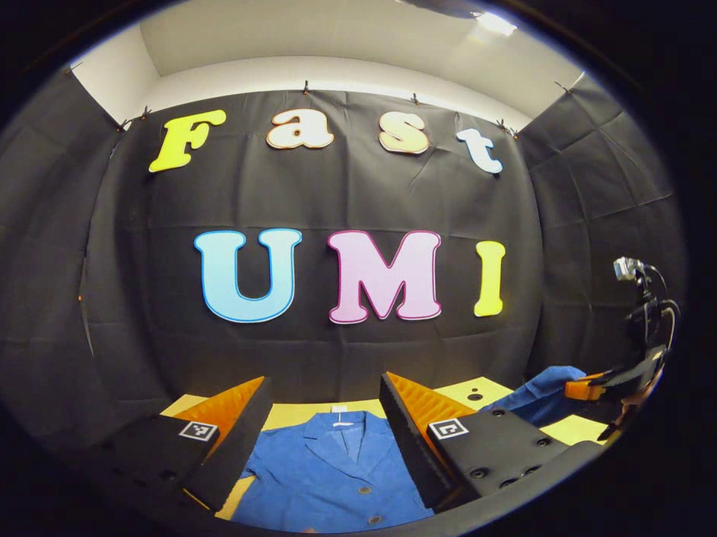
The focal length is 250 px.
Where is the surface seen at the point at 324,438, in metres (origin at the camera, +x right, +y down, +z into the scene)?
(-0.065, 0.484, 0.469)

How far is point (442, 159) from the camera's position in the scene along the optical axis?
0.794m

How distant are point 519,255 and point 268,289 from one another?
0.949m

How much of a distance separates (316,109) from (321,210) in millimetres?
477

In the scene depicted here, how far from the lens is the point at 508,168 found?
852 mm

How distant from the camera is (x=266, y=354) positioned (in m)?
0.690

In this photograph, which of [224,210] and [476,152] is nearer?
[224,210]

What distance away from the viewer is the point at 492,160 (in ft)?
2.764

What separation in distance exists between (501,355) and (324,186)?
0.987 metres

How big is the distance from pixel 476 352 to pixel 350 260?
618 mm

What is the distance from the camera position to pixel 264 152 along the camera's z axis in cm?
69.0

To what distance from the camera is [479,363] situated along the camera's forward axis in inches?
31.62

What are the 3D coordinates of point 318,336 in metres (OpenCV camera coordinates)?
(-0.118, 0.235, 0.713)

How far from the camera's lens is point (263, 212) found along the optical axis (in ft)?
2.267

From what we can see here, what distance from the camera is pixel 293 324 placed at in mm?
704

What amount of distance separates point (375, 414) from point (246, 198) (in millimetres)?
863

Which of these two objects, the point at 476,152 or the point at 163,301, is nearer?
the point at 163,301

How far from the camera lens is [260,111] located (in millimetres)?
688

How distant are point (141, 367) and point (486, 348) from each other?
1329mm

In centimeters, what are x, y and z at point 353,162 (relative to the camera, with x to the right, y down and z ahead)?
(-0.4, -40.0, 73.9)
